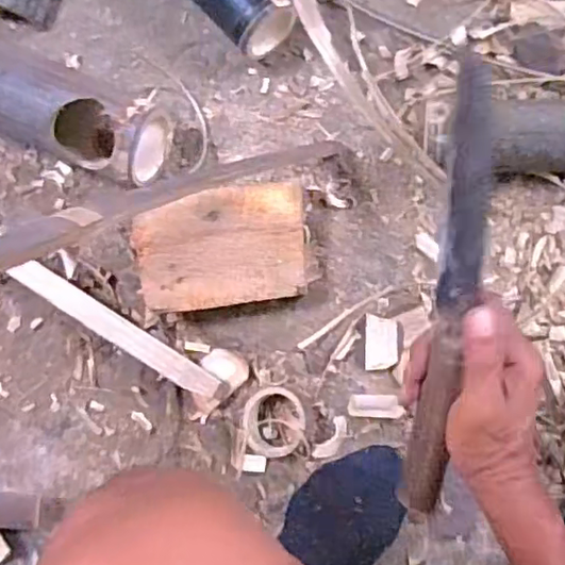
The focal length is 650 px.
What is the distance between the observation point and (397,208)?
0.659 metres

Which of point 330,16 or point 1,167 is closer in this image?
point 330,16

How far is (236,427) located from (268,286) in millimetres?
161

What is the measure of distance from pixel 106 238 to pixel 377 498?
0.380 metres

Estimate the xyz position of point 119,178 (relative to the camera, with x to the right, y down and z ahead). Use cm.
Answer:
(-15.8, -10.2, 63.7)

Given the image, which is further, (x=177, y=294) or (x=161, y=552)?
(x=177, y=294)

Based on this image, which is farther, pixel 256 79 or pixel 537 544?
pixel 256 79

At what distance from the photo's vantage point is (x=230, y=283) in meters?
0.623

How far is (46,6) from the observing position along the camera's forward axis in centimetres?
72.2

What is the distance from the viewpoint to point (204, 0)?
663 millimetres

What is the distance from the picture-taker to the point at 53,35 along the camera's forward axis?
0.721m

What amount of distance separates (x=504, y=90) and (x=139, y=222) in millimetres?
393

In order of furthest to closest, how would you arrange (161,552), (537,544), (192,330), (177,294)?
(192,330) → (177,294) → (537,544) → (161,552)

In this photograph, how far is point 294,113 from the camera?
68.4 centimetres

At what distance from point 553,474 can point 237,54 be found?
0.526 meters

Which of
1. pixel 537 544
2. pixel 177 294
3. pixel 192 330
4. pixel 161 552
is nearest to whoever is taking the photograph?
pixel 161 552

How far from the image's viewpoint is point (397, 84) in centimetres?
66.8

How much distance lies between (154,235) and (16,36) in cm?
29.2

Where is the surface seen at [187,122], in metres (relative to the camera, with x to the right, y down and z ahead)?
(-0.102, -0.172, 0.700)

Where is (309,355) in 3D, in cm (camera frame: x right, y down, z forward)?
(2.7, 7.3, 66.0)

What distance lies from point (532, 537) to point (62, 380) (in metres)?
0.502

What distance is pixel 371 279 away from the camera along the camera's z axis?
656 millimetres

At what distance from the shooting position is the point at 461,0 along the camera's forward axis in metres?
0.662
